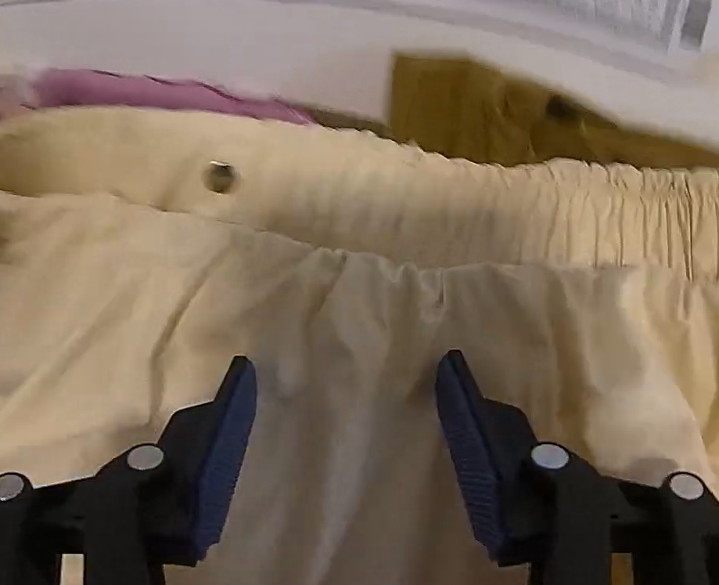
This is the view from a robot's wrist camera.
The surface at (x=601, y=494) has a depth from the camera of 6.7 cm.
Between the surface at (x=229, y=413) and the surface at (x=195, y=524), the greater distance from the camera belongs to the surface at (x=229, y=413).
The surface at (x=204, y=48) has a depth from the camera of 28.1 cm.
